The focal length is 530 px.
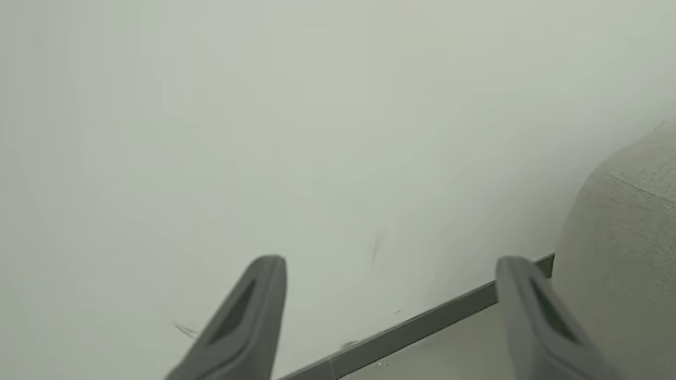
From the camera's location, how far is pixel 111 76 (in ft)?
1.910

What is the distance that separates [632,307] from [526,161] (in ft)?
1.201

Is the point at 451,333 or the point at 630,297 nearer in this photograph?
the point at 630,297

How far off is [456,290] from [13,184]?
2.063 feet

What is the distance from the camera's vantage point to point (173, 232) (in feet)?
2.158

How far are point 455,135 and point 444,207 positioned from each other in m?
0.112

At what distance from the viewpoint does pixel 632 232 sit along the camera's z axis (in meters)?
0.501

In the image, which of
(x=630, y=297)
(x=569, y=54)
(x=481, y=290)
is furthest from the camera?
(x=481, y=290)

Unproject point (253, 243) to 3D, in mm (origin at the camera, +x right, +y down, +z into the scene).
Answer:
(-108, 70, 701)

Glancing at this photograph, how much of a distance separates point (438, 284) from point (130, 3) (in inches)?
22.74

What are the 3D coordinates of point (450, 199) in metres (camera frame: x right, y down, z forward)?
(0.173, 0.015, 0.803)

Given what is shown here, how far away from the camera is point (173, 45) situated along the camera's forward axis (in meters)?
0.594

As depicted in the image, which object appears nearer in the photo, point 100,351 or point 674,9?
point 100,351

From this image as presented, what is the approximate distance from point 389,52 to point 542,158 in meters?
0.333

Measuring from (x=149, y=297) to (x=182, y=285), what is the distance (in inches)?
1.58

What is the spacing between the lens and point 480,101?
2.493ft

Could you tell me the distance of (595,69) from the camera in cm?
81.6

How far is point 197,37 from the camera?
0.600m

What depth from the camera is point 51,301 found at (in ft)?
2.061

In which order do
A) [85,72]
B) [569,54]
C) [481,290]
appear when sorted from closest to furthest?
[85,72] → [569,54] → [481,290]

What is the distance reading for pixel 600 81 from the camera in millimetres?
830

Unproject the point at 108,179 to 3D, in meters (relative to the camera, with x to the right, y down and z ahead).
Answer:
(-0.249, -0.011, 0.612)

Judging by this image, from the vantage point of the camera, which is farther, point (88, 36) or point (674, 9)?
point (674, 9)
